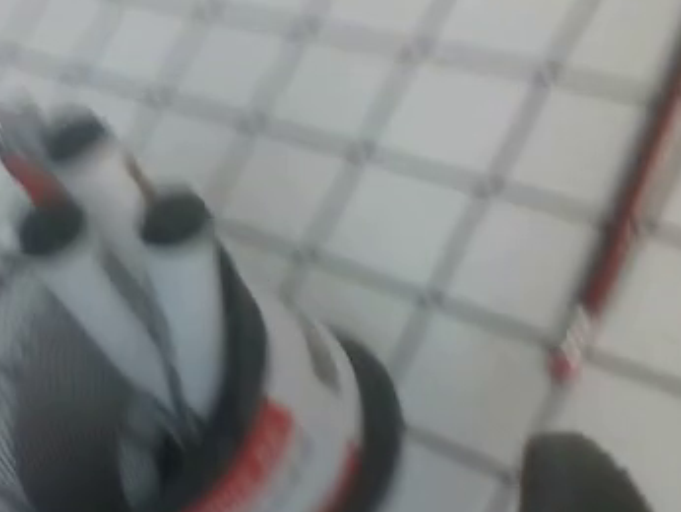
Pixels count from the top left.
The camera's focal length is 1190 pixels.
3D dist point [128, 93] to point [363, 89] = 10.8 cm
camera-to-point [164, 144] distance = 45.3 cm
point [313, 235] to point [164, 144] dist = 8.5 cm
point [518, 219] ↔ point [386, 48] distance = 9.0 cm
point [363, 89] distance from lens = 41.8 cm
sensor-to-point [313, 235] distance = 40.2 cm
